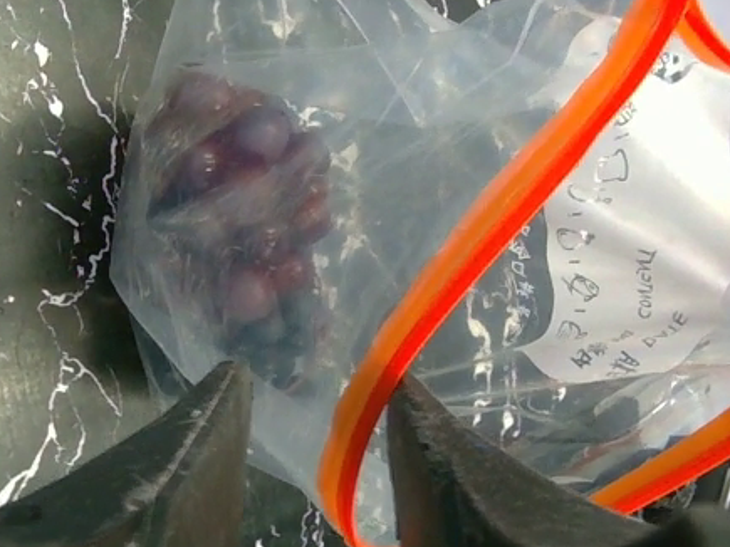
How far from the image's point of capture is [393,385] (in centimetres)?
13.5

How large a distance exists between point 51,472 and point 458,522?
0.281m

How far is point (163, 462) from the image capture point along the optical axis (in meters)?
0.091

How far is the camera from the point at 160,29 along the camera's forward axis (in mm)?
329

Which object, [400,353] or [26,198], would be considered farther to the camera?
[26,198]

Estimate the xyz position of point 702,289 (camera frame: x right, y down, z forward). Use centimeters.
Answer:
(7.9, 0.4, 17.5)

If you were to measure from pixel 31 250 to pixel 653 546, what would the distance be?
0.300m

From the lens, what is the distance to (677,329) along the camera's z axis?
0.182 metres

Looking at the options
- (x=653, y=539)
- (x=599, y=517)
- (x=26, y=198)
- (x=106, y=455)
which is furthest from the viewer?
(x=26, y=198)

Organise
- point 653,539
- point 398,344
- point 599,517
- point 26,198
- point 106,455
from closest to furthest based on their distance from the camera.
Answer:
point 653,539 < point 599,517 < point 106,455 < point 398,344 < point 26,198

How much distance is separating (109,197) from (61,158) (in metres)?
0.027

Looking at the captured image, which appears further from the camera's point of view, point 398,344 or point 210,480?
point 398,344

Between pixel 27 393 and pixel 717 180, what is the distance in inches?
10.40

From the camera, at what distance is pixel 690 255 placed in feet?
0.569

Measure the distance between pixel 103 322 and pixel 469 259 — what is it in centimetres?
22.8

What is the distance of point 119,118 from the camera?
31.7 centimetres

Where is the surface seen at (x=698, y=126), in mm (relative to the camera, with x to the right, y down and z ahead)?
(75, -33, 168)

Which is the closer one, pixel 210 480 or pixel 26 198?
pixel 210 480

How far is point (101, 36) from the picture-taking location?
0.308 metres

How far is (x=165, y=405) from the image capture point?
34.1 cm

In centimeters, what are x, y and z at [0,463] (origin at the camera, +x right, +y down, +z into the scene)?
(-15.0, 7.8, 28.8)

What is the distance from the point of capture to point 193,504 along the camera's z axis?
88 mm

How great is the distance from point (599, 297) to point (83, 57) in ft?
0.775
